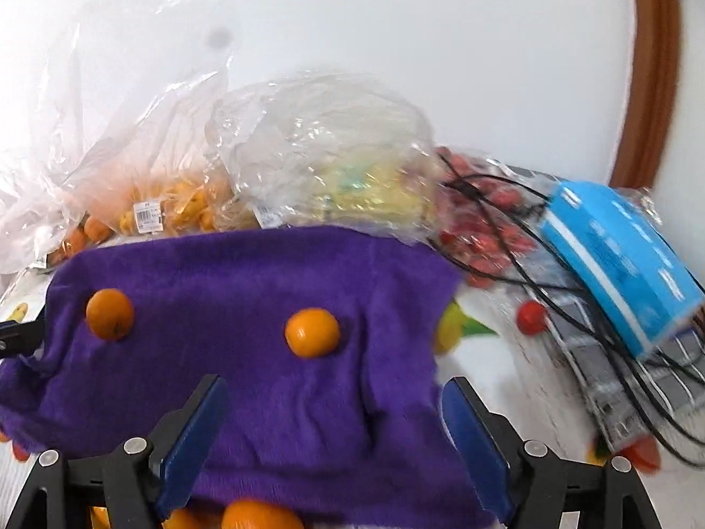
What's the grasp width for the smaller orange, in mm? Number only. 35
